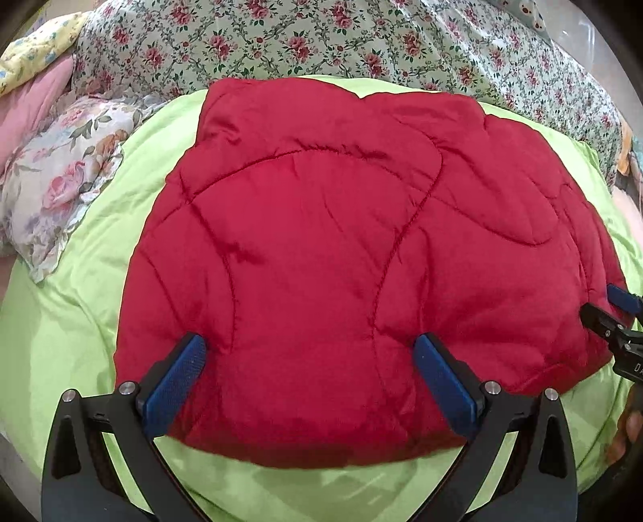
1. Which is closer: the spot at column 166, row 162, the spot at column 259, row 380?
The spot at column 259, row 380.
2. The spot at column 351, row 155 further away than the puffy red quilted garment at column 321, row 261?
Yes.
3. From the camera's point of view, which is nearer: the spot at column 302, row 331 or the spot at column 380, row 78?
The spot at column 302, row 331.
